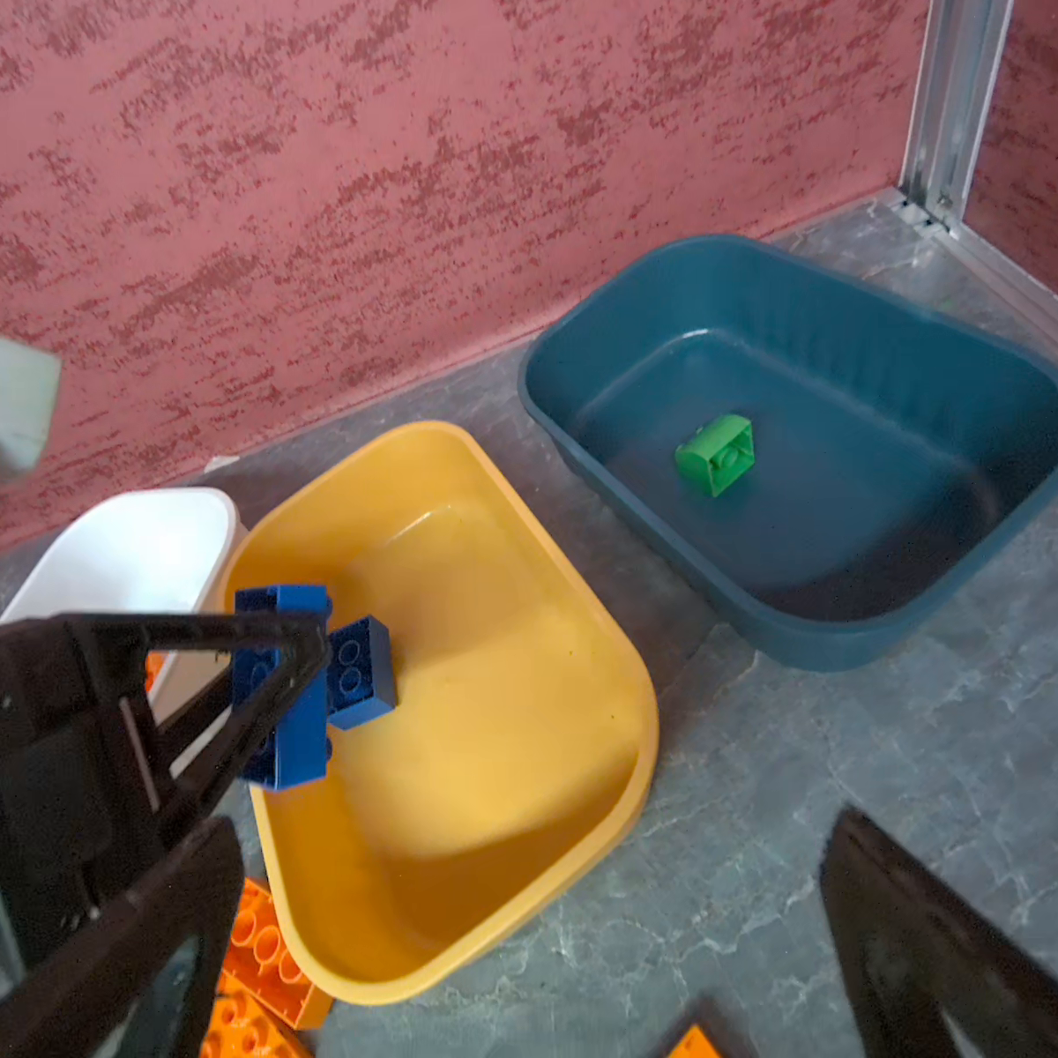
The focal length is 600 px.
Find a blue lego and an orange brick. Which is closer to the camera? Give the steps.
Blue lego: pixel (361, 666), depth: about 32.3 cm
Orange brick: pixel (261, 964), depth: about 25.5 cm
Depths: 25.5 < 32.3
Answer: orange brick
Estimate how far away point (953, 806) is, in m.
0.23
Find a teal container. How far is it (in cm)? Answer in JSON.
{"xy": [919, 431], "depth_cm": 30.9}
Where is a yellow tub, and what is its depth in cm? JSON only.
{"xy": [478, 795], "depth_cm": 28.3}
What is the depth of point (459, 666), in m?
0.32
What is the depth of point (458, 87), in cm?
36.9
